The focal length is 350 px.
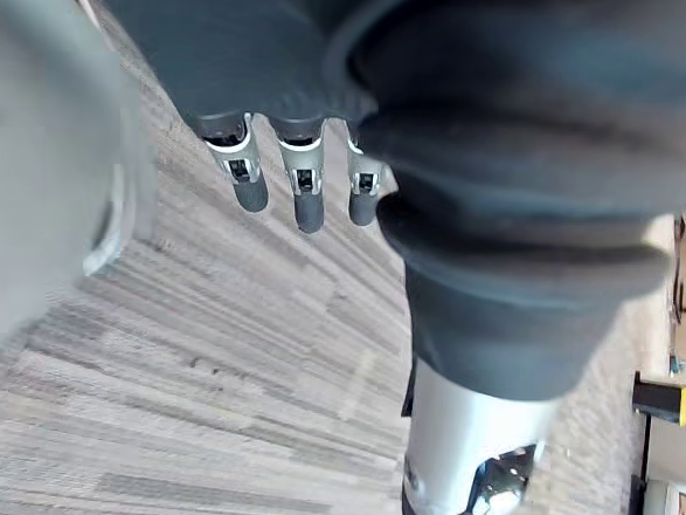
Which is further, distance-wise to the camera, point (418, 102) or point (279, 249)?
point (279, 249)

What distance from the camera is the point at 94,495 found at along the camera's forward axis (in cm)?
50.5

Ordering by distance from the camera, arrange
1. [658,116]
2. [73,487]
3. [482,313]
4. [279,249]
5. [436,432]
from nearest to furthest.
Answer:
[658,116]
[482,313]
[436,432]
[73,487]
[279,249]

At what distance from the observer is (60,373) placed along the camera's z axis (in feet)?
1.59

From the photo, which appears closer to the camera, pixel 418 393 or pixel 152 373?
pixel 418 393

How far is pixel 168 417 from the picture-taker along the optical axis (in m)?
0.58

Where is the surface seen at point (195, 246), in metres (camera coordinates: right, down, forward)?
(-0.249, -0.017, 0.610)

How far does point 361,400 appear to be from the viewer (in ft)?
2.86

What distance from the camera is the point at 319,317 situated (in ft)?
2.59

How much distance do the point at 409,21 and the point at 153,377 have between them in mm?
638

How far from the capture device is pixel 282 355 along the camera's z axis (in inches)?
28.45

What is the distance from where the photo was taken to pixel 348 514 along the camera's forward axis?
838 millimetres

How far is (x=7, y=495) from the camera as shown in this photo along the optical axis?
44.2 centimetres

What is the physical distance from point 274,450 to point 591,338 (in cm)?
76.4

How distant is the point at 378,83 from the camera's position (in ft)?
0.21

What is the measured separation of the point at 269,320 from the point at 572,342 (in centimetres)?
67.3

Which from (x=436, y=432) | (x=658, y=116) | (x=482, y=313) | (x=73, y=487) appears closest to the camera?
(x=658, y=116)

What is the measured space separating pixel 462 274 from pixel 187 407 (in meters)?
0.66

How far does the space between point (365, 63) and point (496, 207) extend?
1.39 inches

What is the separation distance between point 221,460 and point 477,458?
683 mm

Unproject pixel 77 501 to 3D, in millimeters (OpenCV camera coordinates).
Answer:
(-374, 344, 491)

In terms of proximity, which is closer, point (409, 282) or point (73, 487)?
point (409, 282)

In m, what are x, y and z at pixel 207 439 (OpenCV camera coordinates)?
(-0.238, 0.322, 0.618)
